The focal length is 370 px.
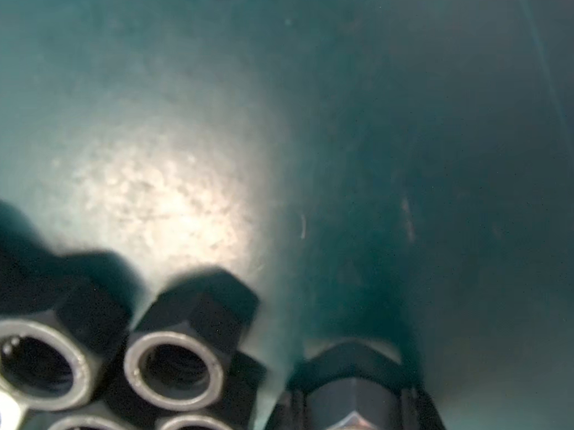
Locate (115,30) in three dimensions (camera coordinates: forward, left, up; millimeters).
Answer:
(69, 29, 30)

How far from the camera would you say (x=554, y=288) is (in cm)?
7.5

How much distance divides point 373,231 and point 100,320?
6.0 cm

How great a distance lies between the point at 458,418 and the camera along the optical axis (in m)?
0.091

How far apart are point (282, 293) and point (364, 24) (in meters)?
0.054

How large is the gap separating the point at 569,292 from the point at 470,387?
3.2 centimetres

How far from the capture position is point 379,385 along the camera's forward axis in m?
0.087

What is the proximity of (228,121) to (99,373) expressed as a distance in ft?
0.184

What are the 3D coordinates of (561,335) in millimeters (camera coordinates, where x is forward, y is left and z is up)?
(79, -65, -27)

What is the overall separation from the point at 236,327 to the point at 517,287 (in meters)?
0.063

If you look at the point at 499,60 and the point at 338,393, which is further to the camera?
the point at 338,393

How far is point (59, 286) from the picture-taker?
85 millimetres

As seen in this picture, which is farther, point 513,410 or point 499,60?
point 513,410

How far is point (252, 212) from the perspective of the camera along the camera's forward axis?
7.8cm

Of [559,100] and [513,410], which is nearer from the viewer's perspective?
[559,100]

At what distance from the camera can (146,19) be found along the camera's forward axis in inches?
2.67

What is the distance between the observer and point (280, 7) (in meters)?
0.064

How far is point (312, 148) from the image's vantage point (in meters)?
0.072

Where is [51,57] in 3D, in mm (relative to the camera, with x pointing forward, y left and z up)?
(72, 41, 26)

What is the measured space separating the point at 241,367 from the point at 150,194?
44mm

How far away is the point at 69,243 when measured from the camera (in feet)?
0.283
